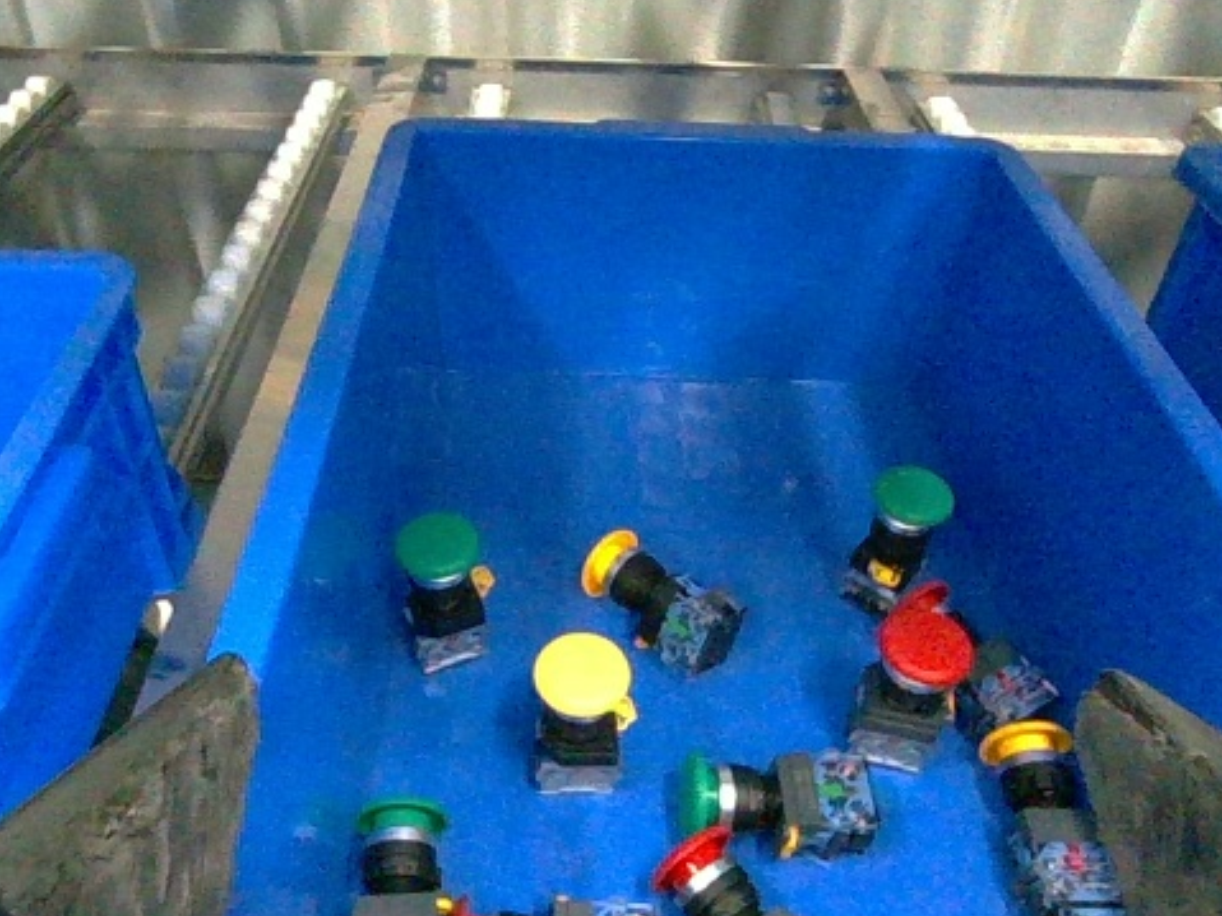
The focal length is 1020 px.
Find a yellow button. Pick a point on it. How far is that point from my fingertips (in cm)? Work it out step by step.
Where the fingertips would meet: at (651, 682), depth ≈ 10.2 cm
Yellow button: at (582, 672), depth ≈ 43.3 cm
Ahead = object depth − fingertip depth = 43.3 − 10.2 = 33.1 cm
Right of the fingertips ≈ 0.0 cm
Down from the fingertips ≈ 6.5 cm
Total distance = √(ahead² + right² + down²) = √(33.1² + 0.0² + 6.5²) = 33.7 cm
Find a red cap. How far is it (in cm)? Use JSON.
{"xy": [929, 646], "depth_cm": 43.1}
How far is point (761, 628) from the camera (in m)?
0.53
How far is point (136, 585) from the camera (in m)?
0.48
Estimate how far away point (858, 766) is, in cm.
43.1
